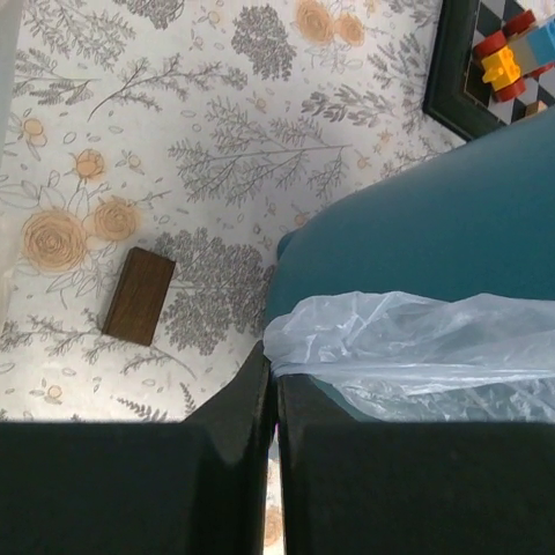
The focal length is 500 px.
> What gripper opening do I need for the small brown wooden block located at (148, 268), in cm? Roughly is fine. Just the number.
3
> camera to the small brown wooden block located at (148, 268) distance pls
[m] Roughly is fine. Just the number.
0.32
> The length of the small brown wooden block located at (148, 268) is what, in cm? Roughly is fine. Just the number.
6
